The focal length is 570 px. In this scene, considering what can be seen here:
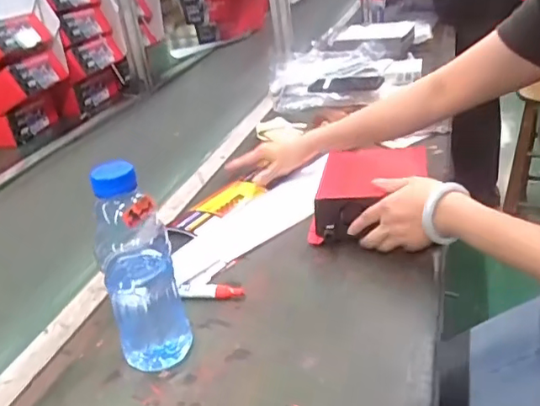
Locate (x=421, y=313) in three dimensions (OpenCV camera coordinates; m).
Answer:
(0.159, 0.116, 0.601)

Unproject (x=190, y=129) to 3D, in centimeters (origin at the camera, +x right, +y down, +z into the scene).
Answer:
(-18.5, -17.2, 133.9)

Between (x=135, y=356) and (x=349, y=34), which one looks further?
(x=349, y=34)

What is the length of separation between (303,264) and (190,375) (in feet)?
0.705

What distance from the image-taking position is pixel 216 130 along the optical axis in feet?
4.292

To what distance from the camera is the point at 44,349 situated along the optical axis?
620 millimetres

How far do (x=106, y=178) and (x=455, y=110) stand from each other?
622mm

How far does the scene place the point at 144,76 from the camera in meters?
1.441

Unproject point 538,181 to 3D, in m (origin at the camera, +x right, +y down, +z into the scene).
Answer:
(1.054, -0.084, 2.249)

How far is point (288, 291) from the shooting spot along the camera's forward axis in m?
0.657

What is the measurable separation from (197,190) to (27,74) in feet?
1.586

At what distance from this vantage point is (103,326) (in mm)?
651

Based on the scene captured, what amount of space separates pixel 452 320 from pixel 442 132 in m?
0.984

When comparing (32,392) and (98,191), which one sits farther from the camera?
(32,392)

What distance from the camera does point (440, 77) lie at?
0.814 metres

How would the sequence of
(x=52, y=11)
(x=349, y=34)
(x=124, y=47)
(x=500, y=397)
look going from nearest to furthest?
(x=500, y=397)
(x=52, y=11)
(x=124, y=47)
(x=349, y=34)

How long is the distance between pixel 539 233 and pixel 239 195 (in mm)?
447

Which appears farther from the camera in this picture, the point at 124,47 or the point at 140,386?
the point at 124,47

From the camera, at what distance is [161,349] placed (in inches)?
22.46

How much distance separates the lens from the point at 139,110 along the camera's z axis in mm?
1517

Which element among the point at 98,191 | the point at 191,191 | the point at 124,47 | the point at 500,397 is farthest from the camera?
the point at 124,47

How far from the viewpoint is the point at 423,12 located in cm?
199.0

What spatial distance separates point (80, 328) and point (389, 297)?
13.79 inches
